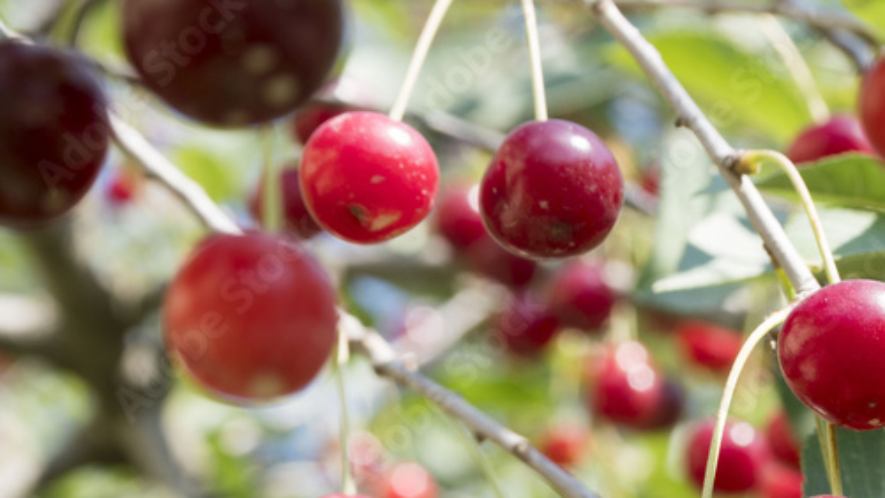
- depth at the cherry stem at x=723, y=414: 7.0 inches
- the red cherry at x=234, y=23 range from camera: 5.6 inches
